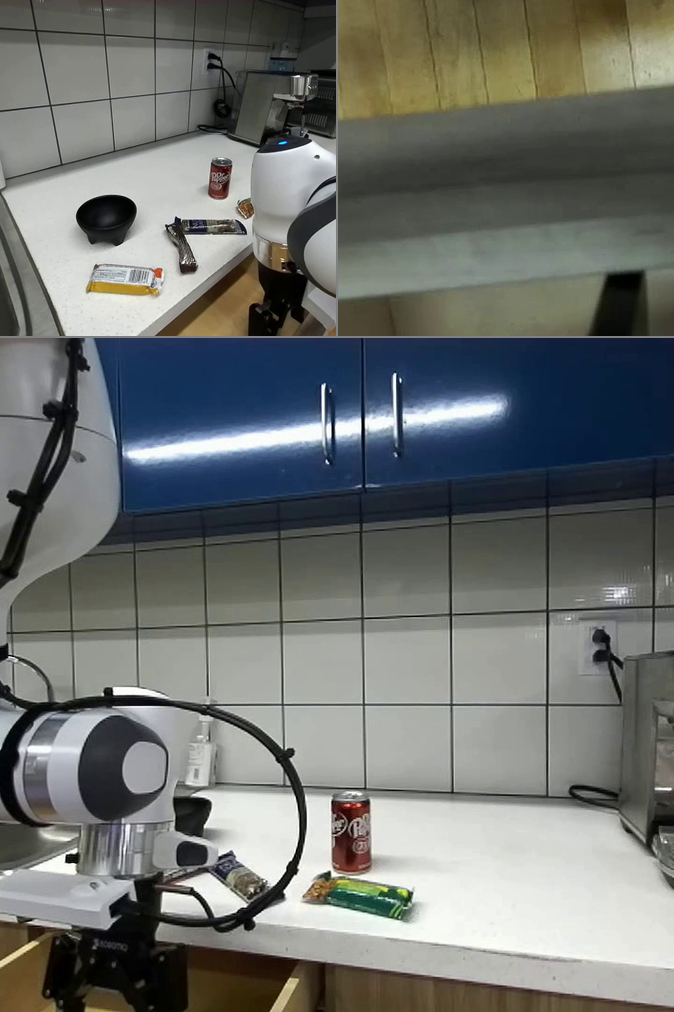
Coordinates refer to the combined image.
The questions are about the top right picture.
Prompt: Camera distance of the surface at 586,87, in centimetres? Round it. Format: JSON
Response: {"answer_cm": 94}

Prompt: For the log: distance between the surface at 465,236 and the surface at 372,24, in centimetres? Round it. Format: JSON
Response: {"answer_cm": 89}

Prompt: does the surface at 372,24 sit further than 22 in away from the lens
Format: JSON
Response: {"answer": true}

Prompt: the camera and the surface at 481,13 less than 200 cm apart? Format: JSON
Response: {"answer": true}

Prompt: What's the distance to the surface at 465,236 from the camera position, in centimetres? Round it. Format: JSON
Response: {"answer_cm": 14}

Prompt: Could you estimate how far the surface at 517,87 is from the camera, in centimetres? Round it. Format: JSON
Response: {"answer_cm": 96}

